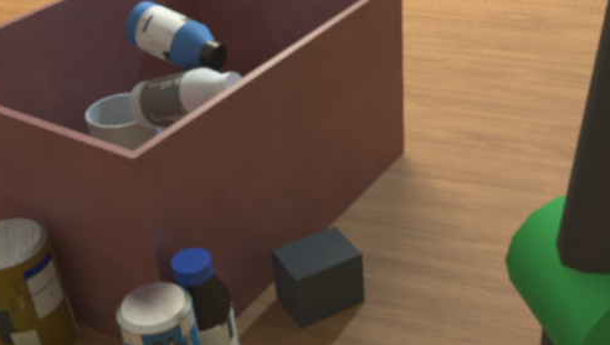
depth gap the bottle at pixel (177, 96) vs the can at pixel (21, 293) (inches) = 5.5
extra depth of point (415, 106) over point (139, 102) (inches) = 8.5
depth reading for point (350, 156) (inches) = 34.4
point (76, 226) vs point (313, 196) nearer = point (76, 226)
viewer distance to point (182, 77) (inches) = 32.7
